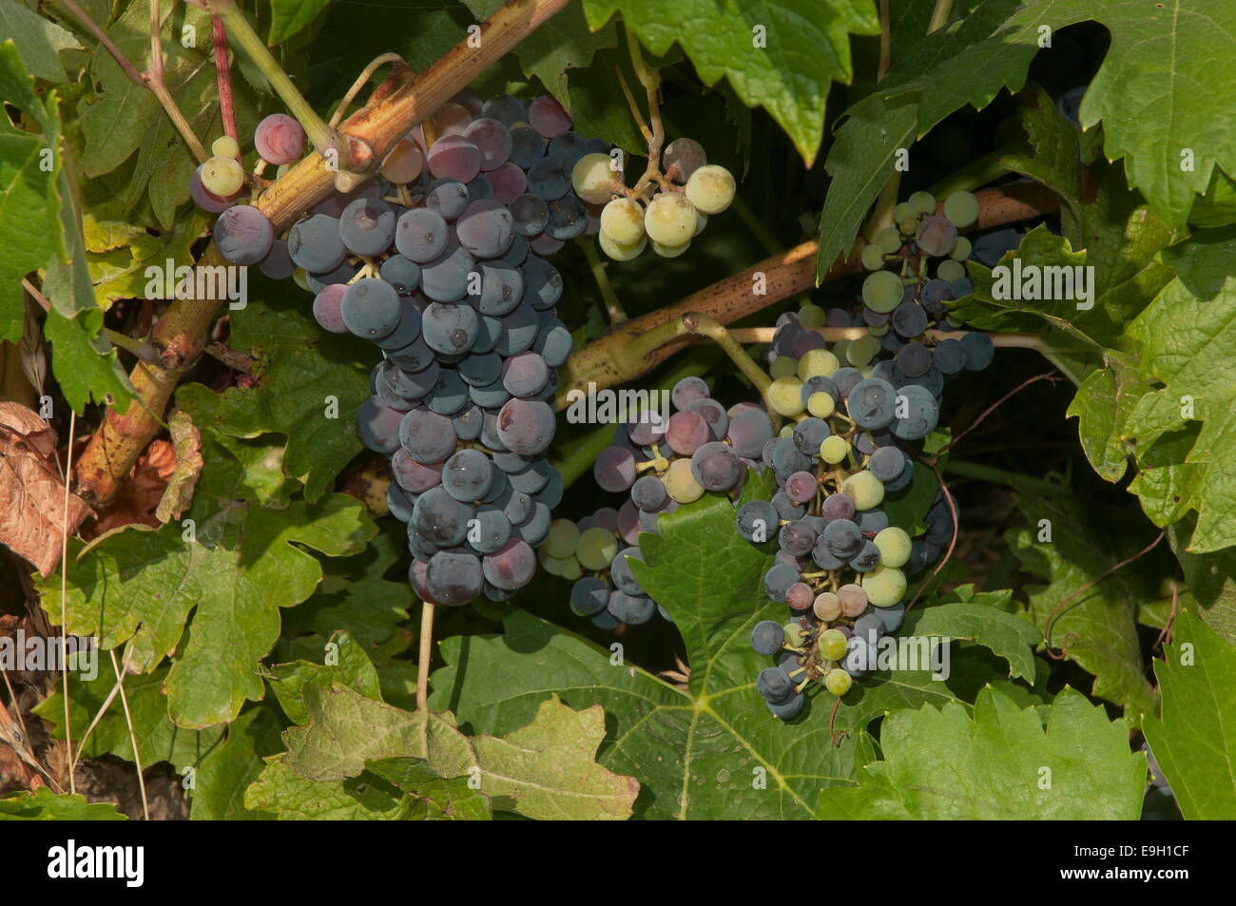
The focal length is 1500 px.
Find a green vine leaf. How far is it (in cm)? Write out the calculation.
Location: (997, 766)
Edges: (820, 794), (1144, 757)
Span in pixels = sqrt((1144 - 820)^2 + (794 - 757)^2) = 326 px
Real span: about 8.2 cm
Distance from the camera = focal length * real span / span in pixels = 1500 * 8.2 / 326 = 37.7 cm
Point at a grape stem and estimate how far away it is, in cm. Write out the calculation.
Location: (424, 655)
Edges: (421, 709), (428, 602)
Span in pixels = sqrt((428 - 421)^2 + (709 - 602)^2) = 107 px
Real span: about 2.9 cm
Distance from the camera = focal length * real span / span in pixels = 1500 * 2.9 / 107 = 40.7 cm
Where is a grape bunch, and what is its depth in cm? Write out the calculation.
Location: (859, 455)
Edges: (789, 719), (926, 196)
Span in pixels = sqrt((926 - 789)^2 + (719 - 196)^2) = 541 px
Real span: about 14.1 cm
Distance from the camera = focal length * real span / span in pixels = 1500 * 14.1 / 541 = 39.1 cm
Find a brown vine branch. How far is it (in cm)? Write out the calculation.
Location: (743, 301)
Edges: (565, 372), (1043, 186)
Span in pixels = sqrt((1043 - 565)^2 + (372 - 186)^2) = 513 px
Real span: about 13.9 cm
Distance from the camera = focal length * real span / span in pixels = 1500 * 13.9 / 513 = 40.6 cm
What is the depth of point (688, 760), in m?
0.422
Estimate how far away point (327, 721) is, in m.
0.387
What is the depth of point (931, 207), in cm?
39.3
